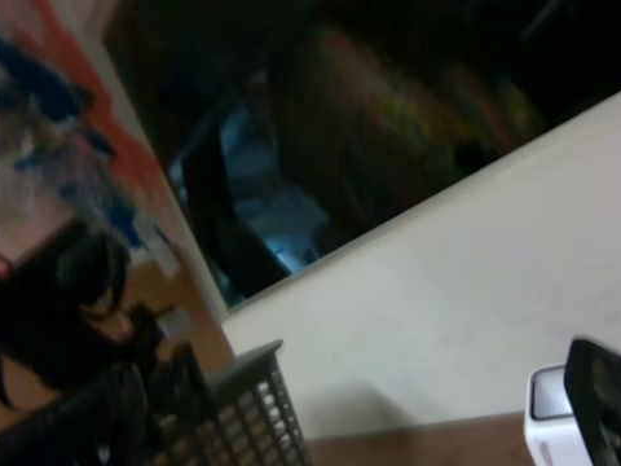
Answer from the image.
Operator: the surface at 327,124 further than 0.46 metres from cam
Yes or no?
Robot: Yes
Operator: Is distance camera to the surface at 453,373 smaller than 2 metres? Yes or no?
Robot: Yes
Operator: Could you estimate how far the surface at 29,348 is from the camera?
Robot: 0.364 metres
Operator: Is the surface at 459,326 or is the surface at 554,356 the farther one from the camera?
Robot: The surface at 459,326
